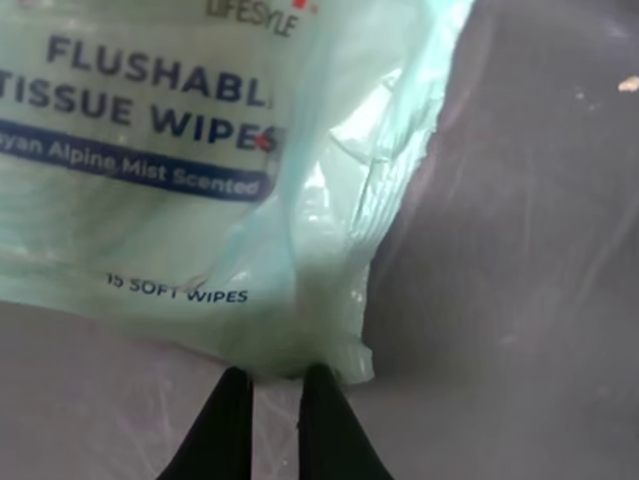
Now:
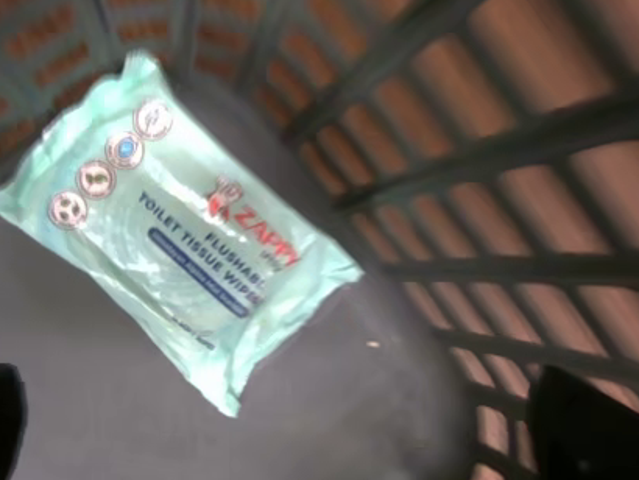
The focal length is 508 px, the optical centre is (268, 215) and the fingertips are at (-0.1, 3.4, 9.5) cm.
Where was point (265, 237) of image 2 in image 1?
out of view
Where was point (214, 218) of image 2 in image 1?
out of view
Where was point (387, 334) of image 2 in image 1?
out of view
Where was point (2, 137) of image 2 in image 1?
out of view
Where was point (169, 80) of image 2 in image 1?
out of view
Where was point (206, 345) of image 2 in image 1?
[221, 298]
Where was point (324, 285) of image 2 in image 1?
[441, 9]
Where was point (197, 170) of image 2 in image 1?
out of view
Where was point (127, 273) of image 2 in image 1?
out of view
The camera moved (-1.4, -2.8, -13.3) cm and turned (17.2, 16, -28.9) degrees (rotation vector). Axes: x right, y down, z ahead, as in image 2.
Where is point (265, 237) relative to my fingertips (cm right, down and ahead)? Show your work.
In image 1: out of view, so can't triangulate
Estimated depth ≈ 20.4 cm
Right of the camera = (x - centre x) · depth / focal length = (265 - 268) · 20.4 / 508 = -0.1 cm
Down from the camera = (y - centre y) · depth / focal length = (237 - 215) · 20.4 / 508 = 0.9 cm
From the fingertips = (right, down, depth) - fingertips = (-0.1, 0.9, 20.4) - (-0.1, 3.4, 9.5) = (0.0, -2.5, 10.9) cm
Between the fingers? no
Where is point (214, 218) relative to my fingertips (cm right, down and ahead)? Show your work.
In image 1: out of view, so can't triangulate
Estimated depth ≈ 19.9 cm
Right of the camera = (x - centre x) · depth / focal length = (214 - 268) · 19.9 / 508 = -2.1 cm
Down from the camera = (y - centre y) · depth / focal length = (218 - 215) · 19.9 / 508 = 0.1 cm
From the fingertips = (right, down, depth) - fingertips = (-2.1, 0.1, 19.9) - (-0.1, 3.4, 9.5) = (-2.0, -3.3, 10.4) cm
Between the fingers? no
